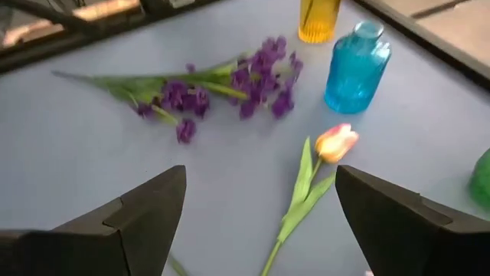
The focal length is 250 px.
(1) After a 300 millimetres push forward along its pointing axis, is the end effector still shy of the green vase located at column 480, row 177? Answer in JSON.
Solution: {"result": false}
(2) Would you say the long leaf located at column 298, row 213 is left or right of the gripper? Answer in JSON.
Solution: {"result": "right"}
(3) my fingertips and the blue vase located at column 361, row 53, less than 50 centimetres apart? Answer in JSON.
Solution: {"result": true}
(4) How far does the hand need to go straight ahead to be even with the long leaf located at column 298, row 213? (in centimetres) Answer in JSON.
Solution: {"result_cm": 12.2}
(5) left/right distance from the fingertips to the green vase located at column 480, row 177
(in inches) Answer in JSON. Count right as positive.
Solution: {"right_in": 8.7}
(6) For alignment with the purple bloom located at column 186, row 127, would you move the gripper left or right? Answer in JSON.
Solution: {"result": "left"}
